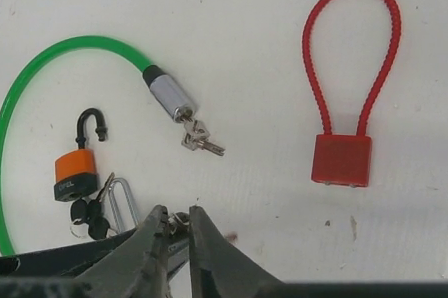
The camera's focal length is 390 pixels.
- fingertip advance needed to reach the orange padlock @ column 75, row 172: 15.1 centimetres.
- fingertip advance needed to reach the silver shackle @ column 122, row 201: 12.5 centimetres.
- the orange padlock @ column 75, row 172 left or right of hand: Left.
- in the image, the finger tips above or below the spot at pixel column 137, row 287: Above.
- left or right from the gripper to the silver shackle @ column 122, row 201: Left.
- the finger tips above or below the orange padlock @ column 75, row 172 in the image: Below.
